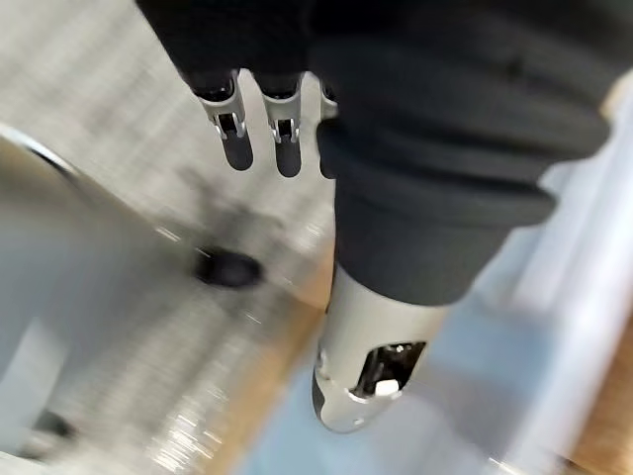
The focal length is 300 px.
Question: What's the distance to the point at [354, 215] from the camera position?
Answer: 7.0 cm

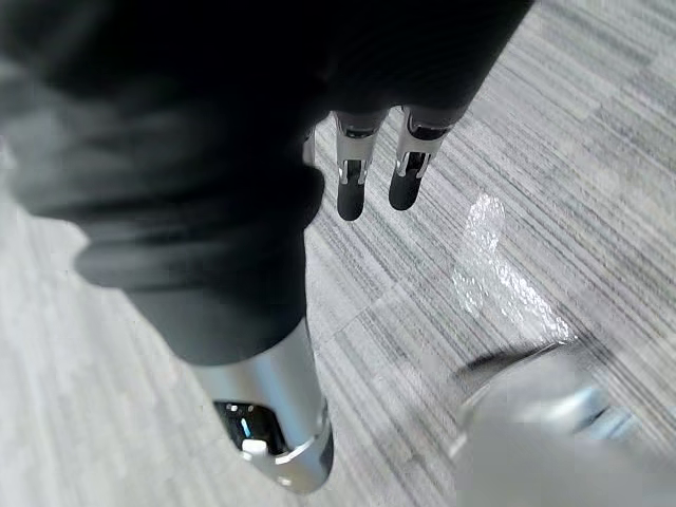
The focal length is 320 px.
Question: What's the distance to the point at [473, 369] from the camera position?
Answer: 49.5 cm

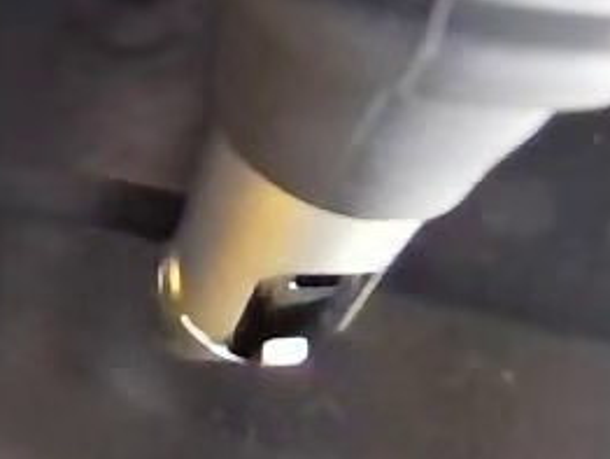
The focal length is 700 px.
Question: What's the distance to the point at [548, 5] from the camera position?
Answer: 7.0 cm

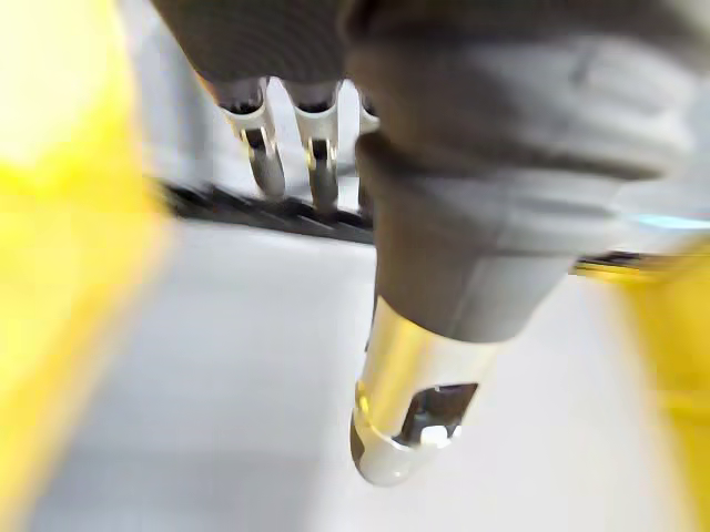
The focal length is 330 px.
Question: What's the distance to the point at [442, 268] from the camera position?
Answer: 6.8 cm

